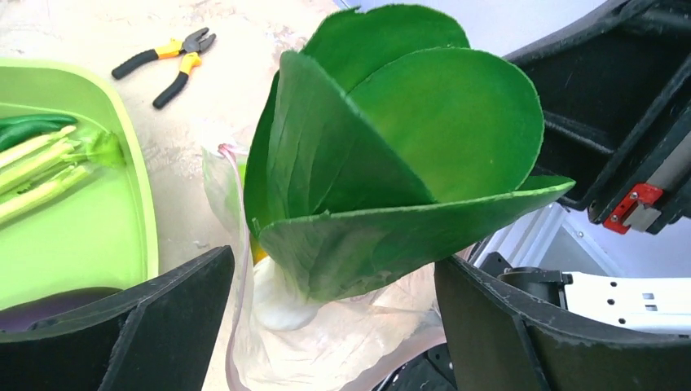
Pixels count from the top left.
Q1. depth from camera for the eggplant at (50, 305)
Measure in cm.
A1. Approximately 29.5 cm

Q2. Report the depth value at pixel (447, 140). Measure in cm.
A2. Approximately 12.4 cm

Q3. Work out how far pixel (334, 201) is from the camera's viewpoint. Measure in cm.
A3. Approximately 10.2 cm

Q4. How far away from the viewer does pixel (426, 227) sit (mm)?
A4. Approximately 91 mm

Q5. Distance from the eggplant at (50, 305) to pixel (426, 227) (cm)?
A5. Approximately 35.1 cm

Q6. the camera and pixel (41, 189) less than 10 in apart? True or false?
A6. False

